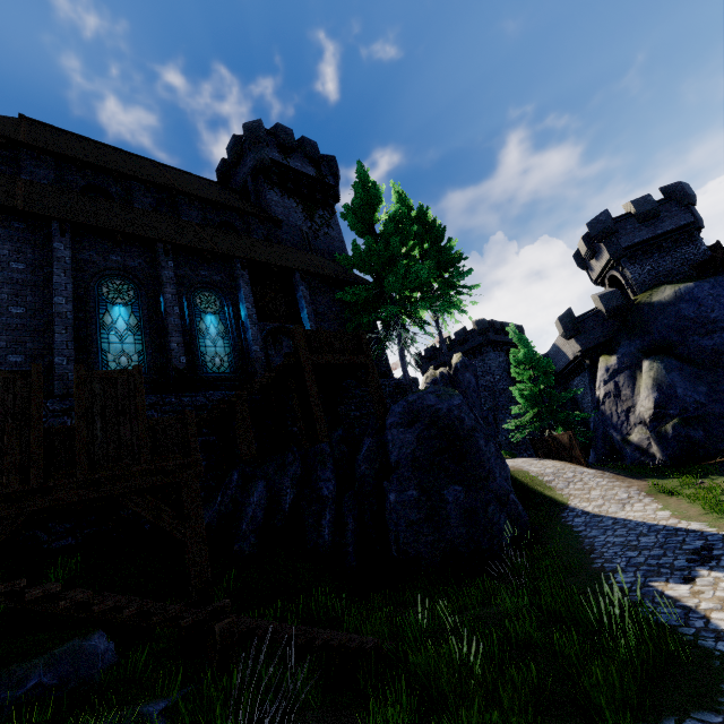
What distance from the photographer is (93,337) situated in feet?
37.0

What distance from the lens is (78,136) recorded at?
65.8 ft

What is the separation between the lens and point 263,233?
21766mm

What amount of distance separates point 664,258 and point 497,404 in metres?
21.1

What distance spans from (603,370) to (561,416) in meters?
4.67

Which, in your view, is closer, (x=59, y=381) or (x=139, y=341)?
(x=59, y=381)

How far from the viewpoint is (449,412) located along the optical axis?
13.0 metres

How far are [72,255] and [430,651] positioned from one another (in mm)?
14712

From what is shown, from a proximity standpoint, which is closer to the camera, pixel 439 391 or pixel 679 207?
pixel 439 391

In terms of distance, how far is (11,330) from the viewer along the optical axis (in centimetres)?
1008

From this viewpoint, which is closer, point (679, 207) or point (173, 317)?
point (173, 317)

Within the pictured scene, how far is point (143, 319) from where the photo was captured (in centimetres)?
1255

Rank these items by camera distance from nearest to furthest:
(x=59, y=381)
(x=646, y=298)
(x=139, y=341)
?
(x=59, y=381) < (x=139, y=341) < (x=646, y=298)

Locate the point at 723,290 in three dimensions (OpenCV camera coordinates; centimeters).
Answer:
(2147, -427, 2150)

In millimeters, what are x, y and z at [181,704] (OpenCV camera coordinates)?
(-2334, 4427, 4684)

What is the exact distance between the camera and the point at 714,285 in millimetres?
21859

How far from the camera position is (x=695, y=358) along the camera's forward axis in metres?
21.0

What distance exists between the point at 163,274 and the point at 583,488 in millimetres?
20282

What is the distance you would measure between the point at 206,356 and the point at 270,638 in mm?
9831

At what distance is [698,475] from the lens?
1513 cm

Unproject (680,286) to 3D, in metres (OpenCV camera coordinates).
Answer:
(20.26, -4.79, 23.03)

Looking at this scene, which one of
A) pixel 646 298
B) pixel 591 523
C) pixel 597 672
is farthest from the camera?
pixel 646 298

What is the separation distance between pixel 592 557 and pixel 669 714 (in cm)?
660
